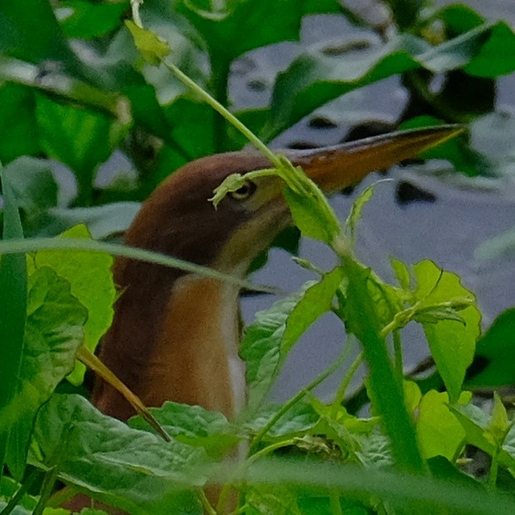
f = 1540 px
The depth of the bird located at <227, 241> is 19.7 inches.
